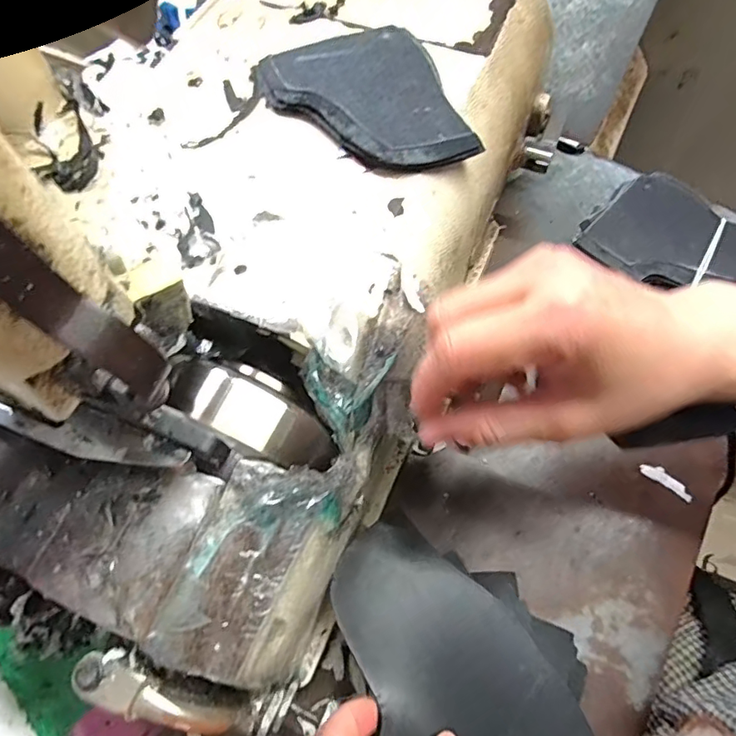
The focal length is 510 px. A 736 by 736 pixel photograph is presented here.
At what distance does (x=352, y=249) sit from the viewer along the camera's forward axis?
0.812ft

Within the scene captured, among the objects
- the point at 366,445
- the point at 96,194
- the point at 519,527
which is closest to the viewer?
the point at 366,445

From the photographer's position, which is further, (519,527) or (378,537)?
(519,527)

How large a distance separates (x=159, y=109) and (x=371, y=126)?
0.12 meters

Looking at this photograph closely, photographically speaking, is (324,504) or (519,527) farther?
(519,527)

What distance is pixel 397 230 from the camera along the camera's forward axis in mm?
256

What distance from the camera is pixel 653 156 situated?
643 mm

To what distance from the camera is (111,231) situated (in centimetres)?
25.2

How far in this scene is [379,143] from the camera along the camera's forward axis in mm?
264

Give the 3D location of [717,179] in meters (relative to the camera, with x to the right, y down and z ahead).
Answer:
(0.427, -0.230, 0.622)

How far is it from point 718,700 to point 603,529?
102 millimetres

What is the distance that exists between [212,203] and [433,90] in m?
0.14

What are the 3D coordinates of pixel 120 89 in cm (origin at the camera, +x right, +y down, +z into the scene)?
(-14.5, -16.3, 29.7)

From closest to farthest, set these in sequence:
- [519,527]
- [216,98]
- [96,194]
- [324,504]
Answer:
1. [324,504]
2. [96,194]
3. [216,98]
4. [519,527]

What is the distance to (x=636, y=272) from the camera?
0.33 metres

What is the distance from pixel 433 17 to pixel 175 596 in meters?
0.36

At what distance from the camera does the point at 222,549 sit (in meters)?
0.19

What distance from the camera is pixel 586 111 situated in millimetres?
452

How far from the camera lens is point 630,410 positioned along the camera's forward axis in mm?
189

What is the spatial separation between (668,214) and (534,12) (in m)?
0.17

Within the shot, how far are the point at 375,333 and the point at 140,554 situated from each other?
132mm

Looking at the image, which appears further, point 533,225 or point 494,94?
point 533,225

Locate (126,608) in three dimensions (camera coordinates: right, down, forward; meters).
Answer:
(-0.084, 0.084, 0.178)
